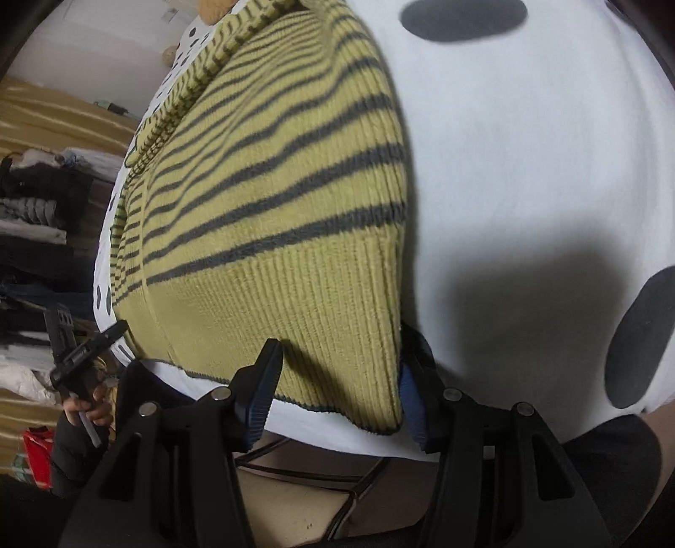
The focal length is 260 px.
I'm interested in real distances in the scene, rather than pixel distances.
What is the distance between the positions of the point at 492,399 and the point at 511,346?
0.025 metres

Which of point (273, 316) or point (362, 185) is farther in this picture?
point (273, 316)

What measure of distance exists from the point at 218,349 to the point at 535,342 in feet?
0.557

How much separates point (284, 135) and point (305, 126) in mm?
12

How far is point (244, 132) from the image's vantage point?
0.361ft

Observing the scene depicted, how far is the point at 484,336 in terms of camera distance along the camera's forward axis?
0.077 m

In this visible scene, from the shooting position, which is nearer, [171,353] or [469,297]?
[469,297]

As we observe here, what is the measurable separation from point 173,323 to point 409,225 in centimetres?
19.8

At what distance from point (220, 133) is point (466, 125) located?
0.139m

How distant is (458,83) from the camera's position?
0.203ft

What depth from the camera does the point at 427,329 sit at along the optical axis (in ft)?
0.288

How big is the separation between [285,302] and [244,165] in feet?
0.217

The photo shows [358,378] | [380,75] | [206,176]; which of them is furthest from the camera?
[206,176]

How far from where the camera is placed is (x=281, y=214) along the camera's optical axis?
0.322ft

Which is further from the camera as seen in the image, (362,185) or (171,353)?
(171,353)

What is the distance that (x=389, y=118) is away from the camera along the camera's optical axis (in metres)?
0.069

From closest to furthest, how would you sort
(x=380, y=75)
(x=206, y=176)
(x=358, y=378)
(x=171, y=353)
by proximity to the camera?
(x=380, y=75), (x=358, y=378), (x=206, y=176), (x=171, y=353)

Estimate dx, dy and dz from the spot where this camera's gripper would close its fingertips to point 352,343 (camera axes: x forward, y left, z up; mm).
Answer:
(-35, -5, 12)

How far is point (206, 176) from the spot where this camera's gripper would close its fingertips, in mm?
122

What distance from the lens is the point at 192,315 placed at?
157 millimetres

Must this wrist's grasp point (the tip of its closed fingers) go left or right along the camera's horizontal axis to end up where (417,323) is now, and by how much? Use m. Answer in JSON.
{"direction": "right", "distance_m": 0.028}

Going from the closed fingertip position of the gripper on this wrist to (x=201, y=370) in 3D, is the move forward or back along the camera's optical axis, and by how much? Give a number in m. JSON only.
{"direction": "forward", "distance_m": 0.053}

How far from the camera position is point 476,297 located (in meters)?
0.074

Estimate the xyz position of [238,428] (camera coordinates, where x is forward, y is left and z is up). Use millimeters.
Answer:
(64, 29, -45)

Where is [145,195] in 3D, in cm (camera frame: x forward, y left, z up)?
(21.1, 20.2, 8.8)

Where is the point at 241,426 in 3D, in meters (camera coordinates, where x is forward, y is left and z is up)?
(0.065, 0.028, -0.044)

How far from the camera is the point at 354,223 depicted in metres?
0.079
